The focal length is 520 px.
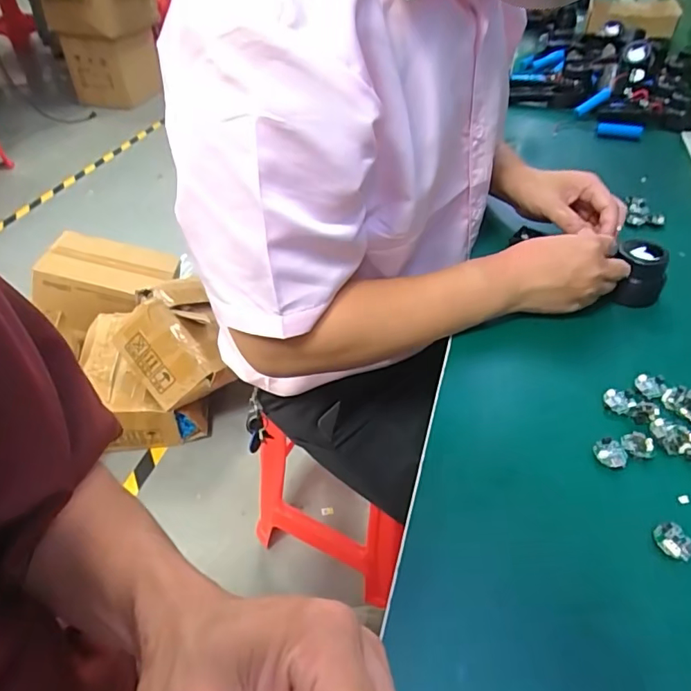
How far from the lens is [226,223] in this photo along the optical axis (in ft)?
1.267

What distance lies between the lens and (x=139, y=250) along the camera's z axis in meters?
1.463

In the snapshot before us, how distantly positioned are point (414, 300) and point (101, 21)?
2.379 m

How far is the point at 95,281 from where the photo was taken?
4.510 ft

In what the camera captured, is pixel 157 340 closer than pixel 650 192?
No

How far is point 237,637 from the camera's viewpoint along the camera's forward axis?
0.181m

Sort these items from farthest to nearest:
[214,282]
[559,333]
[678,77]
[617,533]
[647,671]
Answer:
[678,77]
[559,333]
[214,282]
[617,533]
[647,671]

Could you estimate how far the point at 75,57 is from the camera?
2.296m

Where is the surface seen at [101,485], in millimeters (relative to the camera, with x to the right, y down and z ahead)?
(-153, 88, 324)

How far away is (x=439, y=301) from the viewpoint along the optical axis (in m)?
0.474

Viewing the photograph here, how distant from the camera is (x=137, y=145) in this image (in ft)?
7.282

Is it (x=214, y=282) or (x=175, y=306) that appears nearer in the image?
(x=214, y=282)

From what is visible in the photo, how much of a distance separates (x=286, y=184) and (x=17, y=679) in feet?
1.093

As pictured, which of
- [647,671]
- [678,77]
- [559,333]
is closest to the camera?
[647,671]

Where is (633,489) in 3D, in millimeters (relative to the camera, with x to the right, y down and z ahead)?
(211, 105, 380)

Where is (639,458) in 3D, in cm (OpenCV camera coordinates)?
(22.5, 8.6, 39.7)

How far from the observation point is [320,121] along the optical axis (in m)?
0.342

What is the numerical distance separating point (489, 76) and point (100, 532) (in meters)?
0.488

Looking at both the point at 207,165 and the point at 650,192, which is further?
the point at 650,192

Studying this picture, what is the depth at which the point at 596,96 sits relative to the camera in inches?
35.87

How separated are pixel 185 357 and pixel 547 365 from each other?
0.807 meters

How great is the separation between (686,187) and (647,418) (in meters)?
0.484
